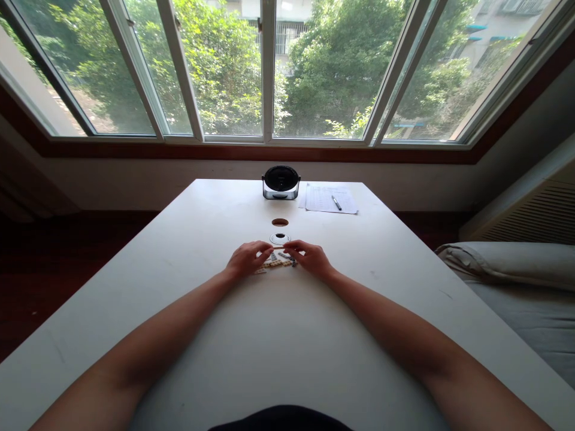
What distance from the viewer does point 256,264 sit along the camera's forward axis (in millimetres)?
435

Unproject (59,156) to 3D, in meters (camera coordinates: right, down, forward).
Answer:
(-1.814, -0.624, 1.362)

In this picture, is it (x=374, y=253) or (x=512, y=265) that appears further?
(x=512, y=265)

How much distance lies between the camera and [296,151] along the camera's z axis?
1.420 metres

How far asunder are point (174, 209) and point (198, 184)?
26.8cm

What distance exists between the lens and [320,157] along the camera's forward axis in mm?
1531

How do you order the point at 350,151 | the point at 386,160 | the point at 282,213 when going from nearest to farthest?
the point at 282,213 → the point at 350,151 → the point at 386,160

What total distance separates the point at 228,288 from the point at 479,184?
7.766ft

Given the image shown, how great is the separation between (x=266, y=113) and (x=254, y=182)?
601 millimetres

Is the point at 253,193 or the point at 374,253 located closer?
the point at 374,253

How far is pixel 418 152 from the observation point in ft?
4.983

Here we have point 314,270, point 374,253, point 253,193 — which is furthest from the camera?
point 253,193

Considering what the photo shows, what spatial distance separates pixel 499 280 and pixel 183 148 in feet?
6.996

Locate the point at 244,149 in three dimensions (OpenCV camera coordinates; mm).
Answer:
(-329, -660, 1379)

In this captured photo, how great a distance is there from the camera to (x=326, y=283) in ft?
1.364

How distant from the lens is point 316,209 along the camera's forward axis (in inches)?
30.21

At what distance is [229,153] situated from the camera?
145.3 centimetres

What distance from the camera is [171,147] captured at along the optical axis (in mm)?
1350

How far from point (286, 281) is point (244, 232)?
0.275m

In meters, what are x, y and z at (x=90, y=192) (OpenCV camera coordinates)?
(-1.797, -0.274, 1.583)

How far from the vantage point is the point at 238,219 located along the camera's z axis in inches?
27.54

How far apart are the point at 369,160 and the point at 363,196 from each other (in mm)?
964
